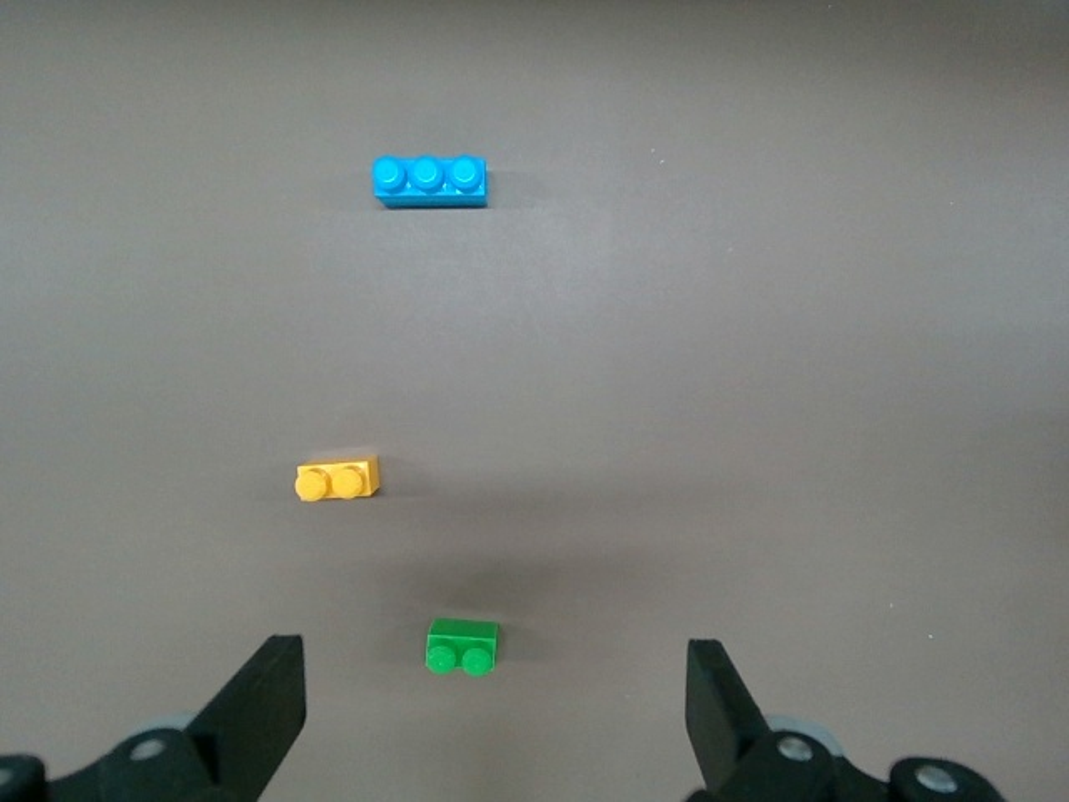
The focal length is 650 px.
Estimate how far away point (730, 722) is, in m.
0.119
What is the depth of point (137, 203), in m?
0.576
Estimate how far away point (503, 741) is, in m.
0.641
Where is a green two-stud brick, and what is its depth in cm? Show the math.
Pixel: (463, 644)
Edge pixels: (427, 645), (497, 649)
Span in the image = √((497 − 427)² + (649 − 645)²) = 70 px
True span ≈ 6.3 cm
Distance from the camera = focal length × true span / span in the image = 650 × 6.3 / 70 = 58.5 cm
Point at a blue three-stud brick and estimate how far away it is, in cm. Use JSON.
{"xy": [431, 179], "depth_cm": 54.2}
